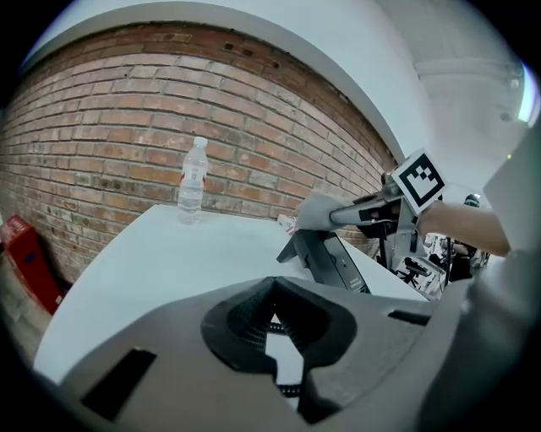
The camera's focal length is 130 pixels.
[request] How far does the spot at (167, 278) lie from the point of view of this shot? Give it in centimetres.
[reply] 14.9 cm.
[request] am i right that the spot at (308, 291) is further from camera than the spot at (156, 168)
Return a boolean.
[reply] False
[request] What is the depth value of the spot at (328, 102)? Give it in centimetres.
[reply] 44.9 cm.
[request] depth from camera for the spot at (164, 248)
Give it in centimetres.
[reply] 20.1 cm.
[request] Measure the straight-line distance from the spot at (328, 102) to the spot at (231, 258). Give it in centimetres.
[reply] 73.4 cm.
